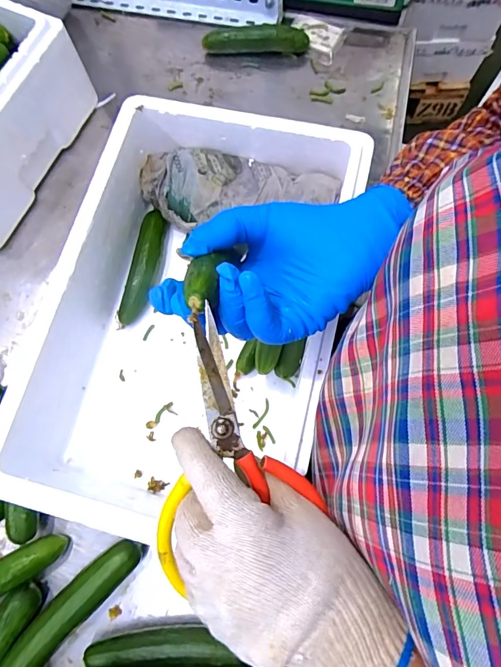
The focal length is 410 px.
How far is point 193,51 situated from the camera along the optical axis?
23.37 inches

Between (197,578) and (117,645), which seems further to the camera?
(117,645)

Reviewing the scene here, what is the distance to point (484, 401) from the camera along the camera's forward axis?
0.176 meters

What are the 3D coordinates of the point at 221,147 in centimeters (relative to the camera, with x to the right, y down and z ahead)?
(-3.2, -21.1, 46.0)

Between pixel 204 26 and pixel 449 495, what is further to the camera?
pixel 204 26

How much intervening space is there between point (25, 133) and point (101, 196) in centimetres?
17.2

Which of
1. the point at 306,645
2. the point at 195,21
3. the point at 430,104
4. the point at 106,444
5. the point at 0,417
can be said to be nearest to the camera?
the point at 306,645

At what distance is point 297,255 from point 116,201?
254mm

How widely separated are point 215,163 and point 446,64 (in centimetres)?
113.5

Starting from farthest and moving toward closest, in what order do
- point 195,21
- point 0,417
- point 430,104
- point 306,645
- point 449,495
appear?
point 430,104
point 195,21
point 0,417
point 306,645
point 449,495

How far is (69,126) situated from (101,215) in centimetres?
23.4

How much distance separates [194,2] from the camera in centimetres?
60.4

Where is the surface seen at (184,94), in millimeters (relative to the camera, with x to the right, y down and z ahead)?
(-94, -341, 579)

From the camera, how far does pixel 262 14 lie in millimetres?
595

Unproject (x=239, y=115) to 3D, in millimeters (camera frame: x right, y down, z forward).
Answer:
(-11, -226, 422)

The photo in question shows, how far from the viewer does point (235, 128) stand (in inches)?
16.82

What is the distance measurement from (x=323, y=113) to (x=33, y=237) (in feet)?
1.395

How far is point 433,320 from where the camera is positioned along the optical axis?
0.644 ft

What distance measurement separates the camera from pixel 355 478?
23.6 centimetres

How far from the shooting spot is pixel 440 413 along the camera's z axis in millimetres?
187

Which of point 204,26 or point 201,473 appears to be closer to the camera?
point 201,473

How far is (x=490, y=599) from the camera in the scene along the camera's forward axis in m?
0.152

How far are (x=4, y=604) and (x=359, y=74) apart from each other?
759 mm
